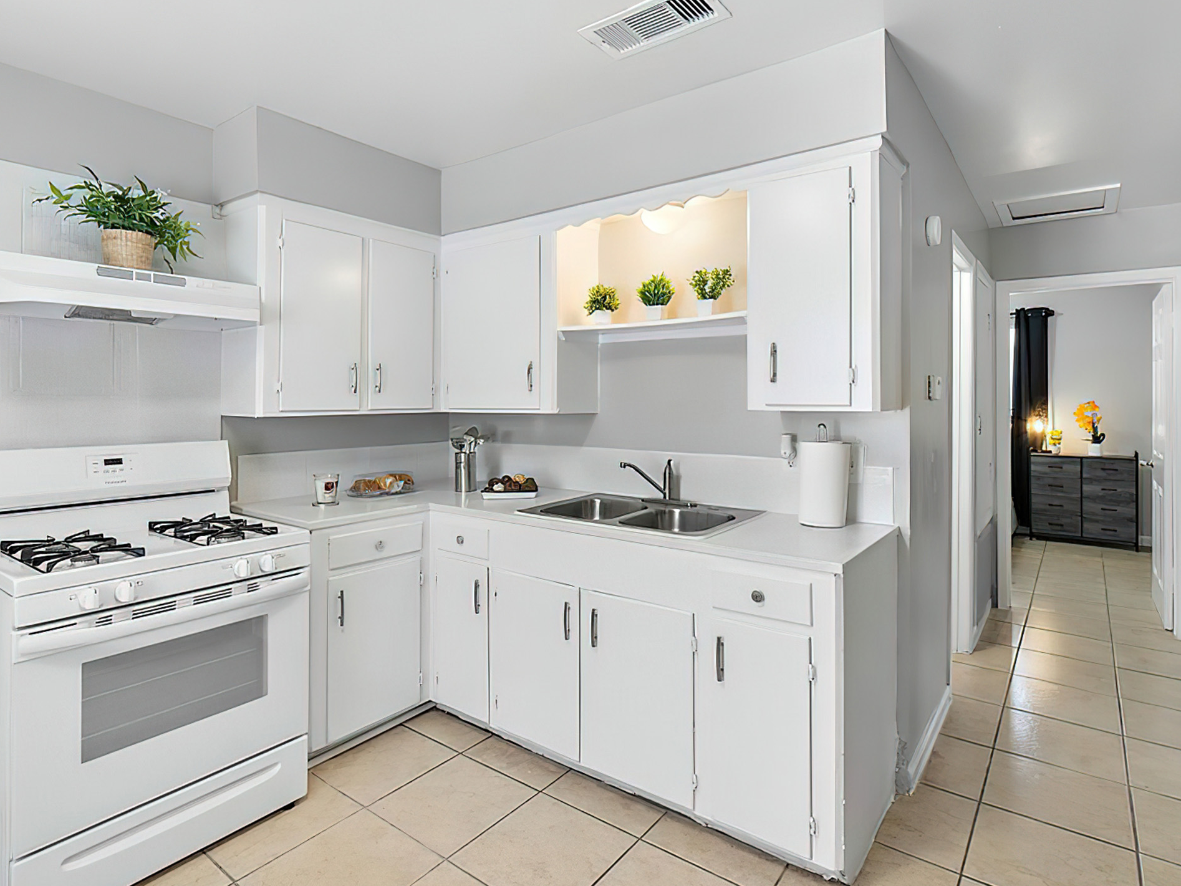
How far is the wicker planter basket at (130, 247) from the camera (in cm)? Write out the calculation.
Edge pixels: (101, 245), (153, 252)
Actual size ≈ 18.2 cm
Size in the image = √((153 - 101)² + (252 - 245)²) = 52 px
Focal length ≈ 730 px
Depth = focal length × actual size / size in the image = 730 × 18.2 / 52 = 255.5 cm
